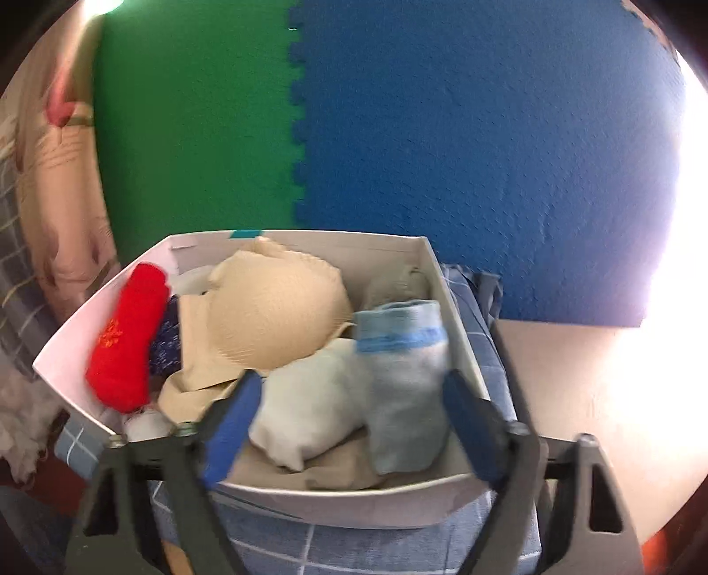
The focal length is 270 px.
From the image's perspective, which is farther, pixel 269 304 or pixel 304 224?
pixel 304 224

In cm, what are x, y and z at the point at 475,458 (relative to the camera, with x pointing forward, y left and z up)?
(7.1, -3.9, -5.0)

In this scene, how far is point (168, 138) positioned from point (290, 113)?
28.5 cm

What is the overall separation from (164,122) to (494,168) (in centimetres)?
65.9

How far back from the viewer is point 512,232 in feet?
1.434

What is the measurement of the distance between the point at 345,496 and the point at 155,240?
27.41 inches

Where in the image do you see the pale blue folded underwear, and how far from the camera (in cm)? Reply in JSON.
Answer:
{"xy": [403, 389], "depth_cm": 12.6}

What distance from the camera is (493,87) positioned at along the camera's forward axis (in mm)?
300

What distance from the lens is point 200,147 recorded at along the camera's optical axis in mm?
418

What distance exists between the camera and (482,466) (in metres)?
0.065

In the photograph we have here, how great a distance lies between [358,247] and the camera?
25.9 centimetres

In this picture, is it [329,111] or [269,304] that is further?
[329,111]

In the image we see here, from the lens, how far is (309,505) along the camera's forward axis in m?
0.082

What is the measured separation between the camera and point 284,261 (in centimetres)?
24.0

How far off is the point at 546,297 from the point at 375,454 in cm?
55.6

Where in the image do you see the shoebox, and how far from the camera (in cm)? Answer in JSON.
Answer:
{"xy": [354, 504], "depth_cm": 8.1}

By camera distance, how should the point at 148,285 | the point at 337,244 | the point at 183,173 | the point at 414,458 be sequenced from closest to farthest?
the point at 414,458, the point at 148,285, the point at 337,244, the point at 183,173

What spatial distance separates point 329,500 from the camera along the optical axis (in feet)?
0.252

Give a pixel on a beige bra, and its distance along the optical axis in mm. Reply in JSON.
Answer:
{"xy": [279, 319], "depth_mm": 202}

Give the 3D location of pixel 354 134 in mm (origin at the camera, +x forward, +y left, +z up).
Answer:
(390, -3, 275)
